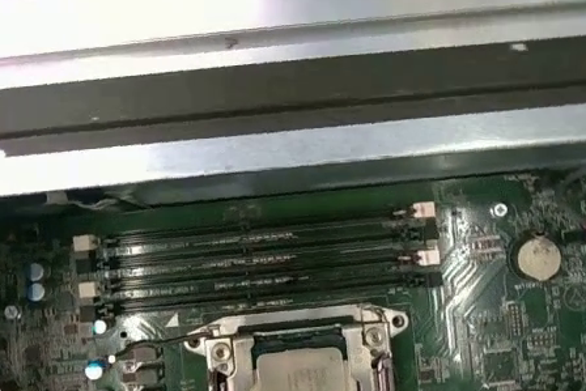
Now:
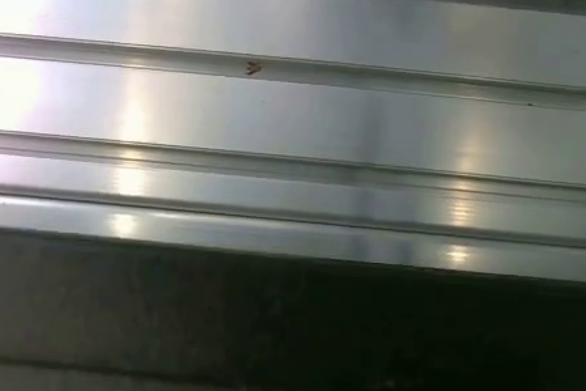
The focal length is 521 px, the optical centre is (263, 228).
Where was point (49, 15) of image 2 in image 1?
[64, 30]
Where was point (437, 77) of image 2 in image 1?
[376, 21]
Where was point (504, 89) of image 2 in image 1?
[430, 21]
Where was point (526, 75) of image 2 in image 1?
[445, 6]
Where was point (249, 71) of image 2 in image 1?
[229, 44]
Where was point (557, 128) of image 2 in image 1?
[477, 43]
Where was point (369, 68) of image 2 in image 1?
[322, 24]
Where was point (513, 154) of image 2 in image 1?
hidden
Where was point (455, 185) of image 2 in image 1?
hidden
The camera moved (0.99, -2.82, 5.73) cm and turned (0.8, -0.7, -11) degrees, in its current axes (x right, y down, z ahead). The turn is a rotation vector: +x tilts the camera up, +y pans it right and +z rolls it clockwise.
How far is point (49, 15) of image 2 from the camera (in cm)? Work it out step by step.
Same point in image 1: (64, 30)
Lens distortion: small
With the camera's turn undone = (64, 30) rotated by (-0.8, 0.7, 11) degrees = (113, 6)
Parallax in x = 113 - 49 = 64 px
Pixels from centre = 113 - 263 = -150 px
Depth = (focal length * move right - pixels from centre * move ahead) / parallax = (521 * 0.99 - (-150) * 5.73) / 64 = (515.79 - (-859.5)) / 64 = 1375.29 / 64 = 21.5 cm
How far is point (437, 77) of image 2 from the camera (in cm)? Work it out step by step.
Same point in image 1: (376, 21)
Lens distortion: small
With the camera's turn undone = (376, 21) rotated by (-0.8, 0.7, 11) degrees = (419, 55)
Parallax in y = 55 - 77 = -22 px
Pixels from centre = 55 - 228 = -173 px
Depth = (focal length * move down - pixels from centre * move ahead) / parallax = (521 * (-2.82) - (-173) * 5.73) / (-22) = (-1469.22 - (-991.29)) / (-22) = -477.93 / (-22) = 21.7 cm
